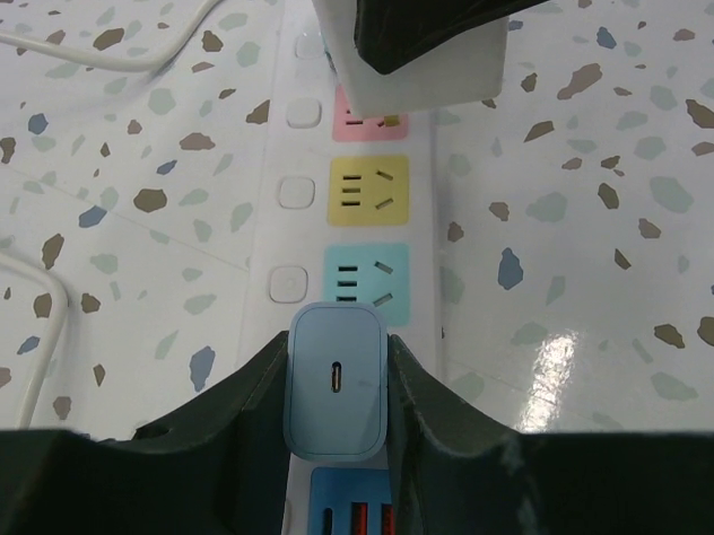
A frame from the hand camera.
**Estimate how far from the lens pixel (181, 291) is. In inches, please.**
Approximately 8.4 inches.

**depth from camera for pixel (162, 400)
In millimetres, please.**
196 millimetres or so.

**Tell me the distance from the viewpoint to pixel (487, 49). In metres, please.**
About 0.137 metres from the camera.

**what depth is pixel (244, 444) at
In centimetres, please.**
8.1 centimetres, roughly.

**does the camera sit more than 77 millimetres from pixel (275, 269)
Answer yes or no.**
Yes

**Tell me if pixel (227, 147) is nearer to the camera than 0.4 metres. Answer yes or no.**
Yes

